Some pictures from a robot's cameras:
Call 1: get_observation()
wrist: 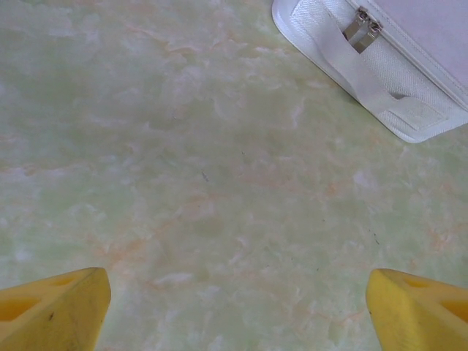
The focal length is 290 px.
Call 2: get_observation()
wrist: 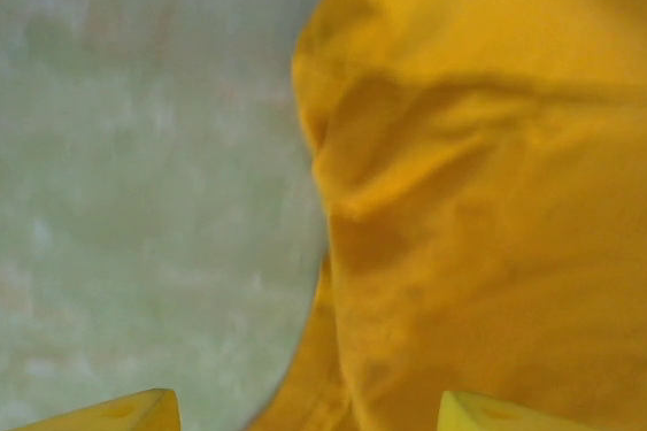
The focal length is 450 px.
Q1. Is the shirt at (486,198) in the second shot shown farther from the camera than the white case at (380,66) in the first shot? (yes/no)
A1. no

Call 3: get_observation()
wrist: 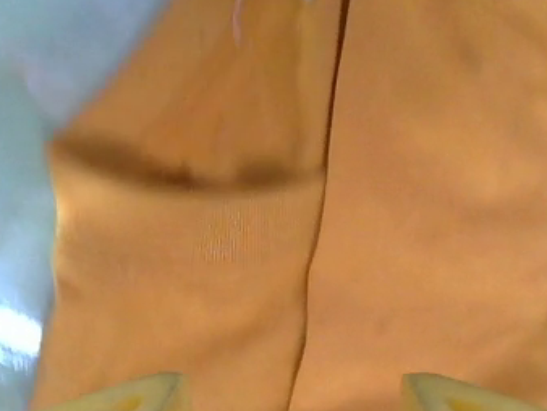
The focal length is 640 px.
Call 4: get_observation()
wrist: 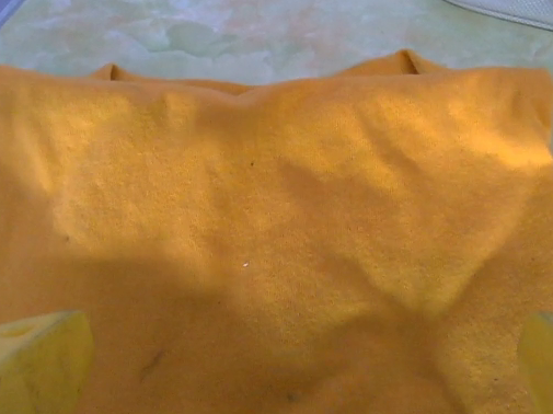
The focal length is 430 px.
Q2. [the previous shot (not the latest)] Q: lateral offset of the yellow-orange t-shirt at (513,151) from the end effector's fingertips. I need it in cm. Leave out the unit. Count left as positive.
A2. -6.8

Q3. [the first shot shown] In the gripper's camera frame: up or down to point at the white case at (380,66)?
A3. up

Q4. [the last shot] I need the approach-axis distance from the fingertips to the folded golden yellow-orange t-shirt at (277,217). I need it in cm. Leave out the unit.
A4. 4.8

